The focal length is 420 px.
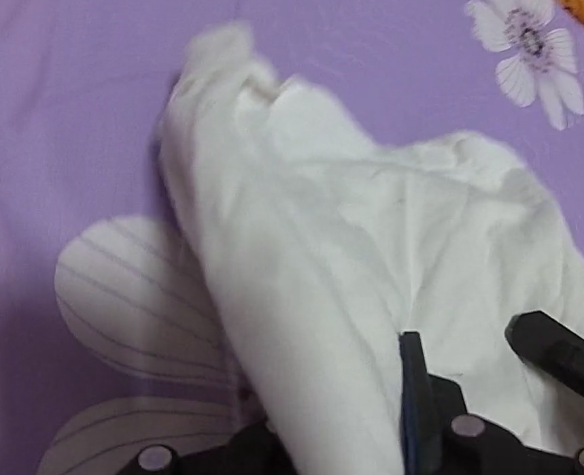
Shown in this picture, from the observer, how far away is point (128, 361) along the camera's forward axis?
138 millimetres

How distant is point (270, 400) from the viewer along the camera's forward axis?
0.278 ft

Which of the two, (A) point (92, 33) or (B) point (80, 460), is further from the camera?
(A) point (92, 33)

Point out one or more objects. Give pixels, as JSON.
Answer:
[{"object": "white shirt", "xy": [353, 231]}, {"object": "purple flowered bed", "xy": [6, 122]}]

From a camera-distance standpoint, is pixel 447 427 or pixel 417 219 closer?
pixel 447 427

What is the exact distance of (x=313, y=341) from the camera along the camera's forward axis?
0.288 ft

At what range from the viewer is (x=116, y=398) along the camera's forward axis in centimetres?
13.1

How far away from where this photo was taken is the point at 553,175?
348 millimetres

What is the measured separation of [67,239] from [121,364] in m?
0.052

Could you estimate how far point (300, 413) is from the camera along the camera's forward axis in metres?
0.079

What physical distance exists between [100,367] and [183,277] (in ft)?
0.160

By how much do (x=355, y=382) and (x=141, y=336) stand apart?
0.304 ft

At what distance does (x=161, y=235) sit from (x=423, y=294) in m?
0.106

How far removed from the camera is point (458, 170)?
20.3cm

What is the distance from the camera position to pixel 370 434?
7.5 centimetres

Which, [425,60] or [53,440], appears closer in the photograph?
[53,440]

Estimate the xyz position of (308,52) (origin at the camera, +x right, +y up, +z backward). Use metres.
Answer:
(0.006, 0.120, -0.253)

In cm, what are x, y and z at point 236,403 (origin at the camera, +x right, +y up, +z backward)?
(-2.3, -6.1, -14.8)
